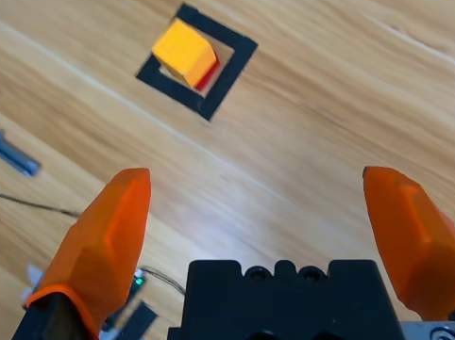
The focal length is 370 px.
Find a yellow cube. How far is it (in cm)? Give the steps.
Pixel: (182, 50)
Endpoints: (163, 34), (207, 72)
Size in pixels = √((207 − 163)² + (72 − 34)²) = 58 px
True size ≈ 5.5 cm
Distance = focal length × true size ÷ size in pixels = 370 × 5.5 ÷ 58 = 35.1 cm
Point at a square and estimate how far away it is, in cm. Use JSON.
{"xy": [206, 105], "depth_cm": 40.8}
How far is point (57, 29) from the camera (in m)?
0.434
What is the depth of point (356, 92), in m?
0.393
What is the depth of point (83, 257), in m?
0.095
